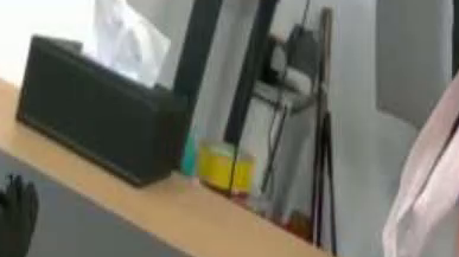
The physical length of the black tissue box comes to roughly 23.7 cm.
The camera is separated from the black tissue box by 75.7 cm.
